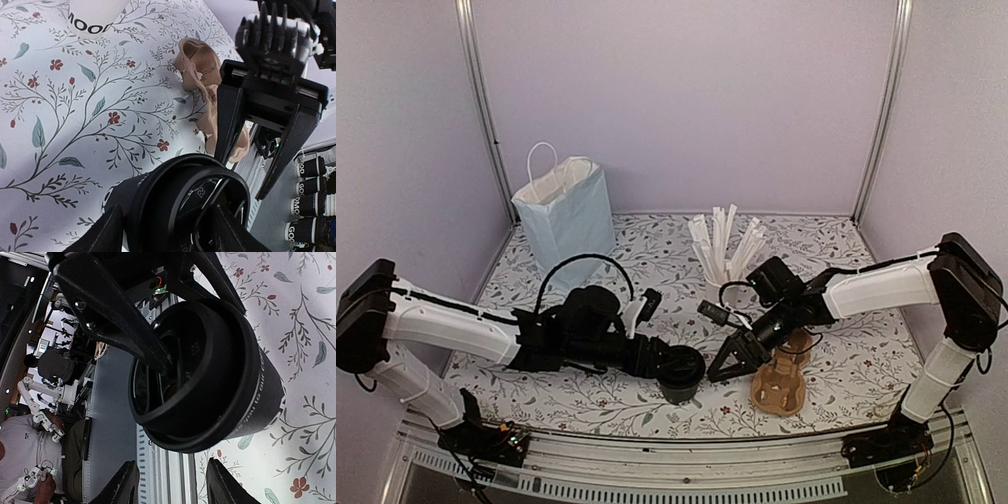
Query: Vertical misalignment, gripper frame, to the white cup @ [92, 16]: how much and which way, in cm? Tell me briefly.
Result: You need 12.6 centimeters up.
Query: How far across, left or right, is the white cup @ [92, 16] from the jaws, in cm? Tell me briefly.
Result: About 8.7 centimeters left.
Query: how far ahead along the gripper direction is the white cup @ [92, 16]
Report lengths in cm. Tell me briefly.
Result: 14.4 centimeters forward.
